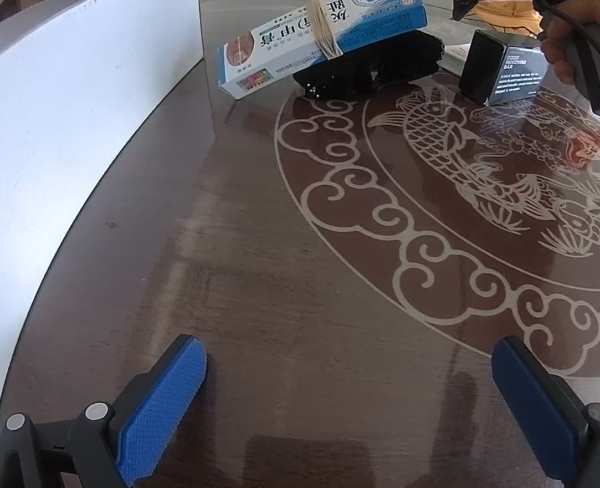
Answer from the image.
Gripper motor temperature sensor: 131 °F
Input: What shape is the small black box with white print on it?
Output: Roughly a rectangular block
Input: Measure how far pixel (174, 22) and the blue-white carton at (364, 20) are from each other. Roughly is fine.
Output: 15cm
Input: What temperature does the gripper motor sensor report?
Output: 131 °F
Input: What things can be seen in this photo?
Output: There is a blue and white box with a band around it, a black item beneath it, a small black box, part of a hand, and two blue-padded gripper fingers.
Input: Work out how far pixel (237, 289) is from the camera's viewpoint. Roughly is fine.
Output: 14cm
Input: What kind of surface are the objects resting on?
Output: They are on a glossy dark brown surface decorated with a light fish and swirl pattern.
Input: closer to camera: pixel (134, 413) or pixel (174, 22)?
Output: pixel (134, 413)
